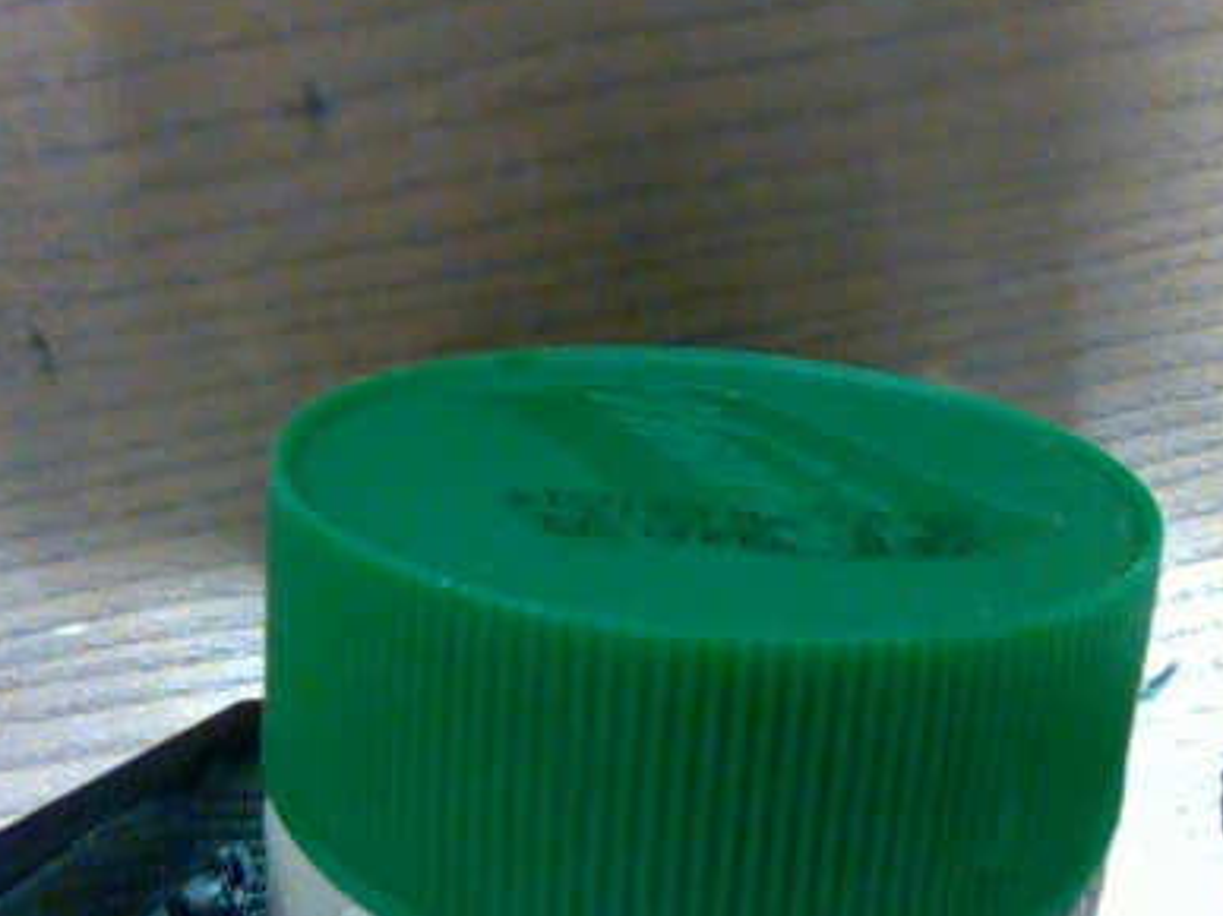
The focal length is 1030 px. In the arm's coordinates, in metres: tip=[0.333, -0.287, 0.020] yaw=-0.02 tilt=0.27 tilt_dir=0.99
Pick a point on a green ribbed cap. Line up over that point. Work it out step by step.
Green ribbed cap: at (715, 601)
Going straight down, the gripper lands at: (711, 628)
Offset right in the image ≈ -0.006 m
Offset up in the image ≈ 0.027 m
Image right, in the arm's axes = (cos(yaw), sin(yaw)) = (cos(-0.02), sin(-0.02)) = (1.000, -0.020)
Image up, in the arm's axes = (-sin(yaw), cos(yaw)) = (0.020, 1.000)
Move = offset right * image right + offset up * image up = -0.006 * (1.000, -0.020) + 0.027 * (0.020, 1.000) = (-0.005, 0.027) m
New position = tip + move = (0.333, -0.287) + (-0.005, 0.027) = (0.328, -0.260) m
Length of the move = sqrt((-0.005)^2 + 0.027^2) = 0.027 m
Lined up to begin with (within 0.02 m)? 0.027 >= 0.02, so no
